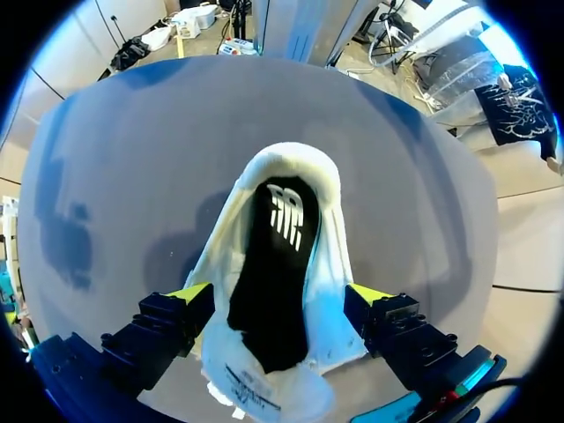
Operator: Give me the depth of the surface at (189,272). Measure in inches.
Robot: 7.0 in.
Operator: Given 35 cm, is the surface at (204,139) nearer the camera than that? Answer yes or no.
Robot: Yes.
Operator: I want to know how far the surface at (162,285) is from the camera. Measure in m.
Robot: 0.171 m.
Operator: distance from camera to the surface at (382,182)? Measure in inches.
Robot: 8.6 in.
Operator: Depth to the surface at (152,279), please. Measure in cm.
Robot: 17.0 cm.
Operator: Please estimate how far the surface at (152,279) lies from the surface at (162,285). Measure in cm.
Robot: 1.4 cm.
